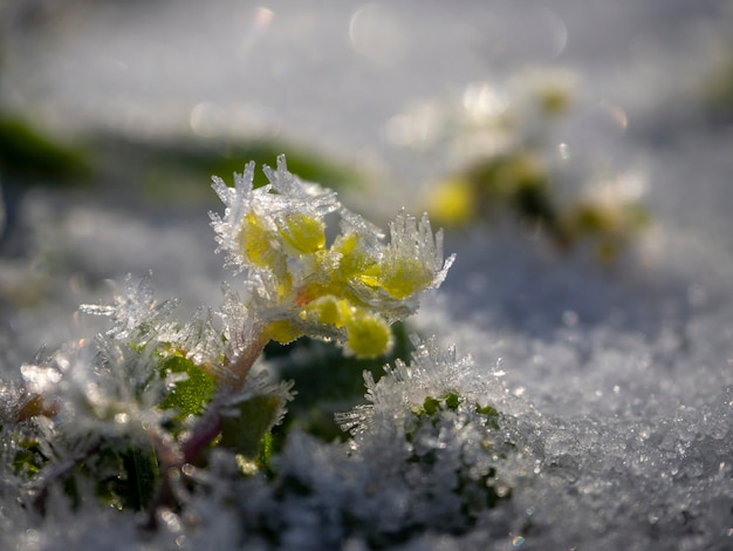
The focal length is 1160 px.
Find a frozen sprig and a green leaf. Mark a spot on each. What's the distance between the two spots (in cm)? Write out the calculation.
Frozen sprig: at (319, 266), depth ≈ 11.7 cm
Green leaf: at (187, 388), depth ≈ 12.1 cm
Gap in the image plane ≈ 1.9 cm
Depth gap = 12.1 - 11.7 = 0.4 cm
Straight-line distance = √(gap in the image plane² + depth gap²) = √(1.9² + 0.4²) = 1.9 cm
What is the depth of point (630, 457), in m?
0.119
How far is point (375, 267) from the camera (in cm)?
11.8
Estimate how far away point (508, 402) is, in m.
0.121
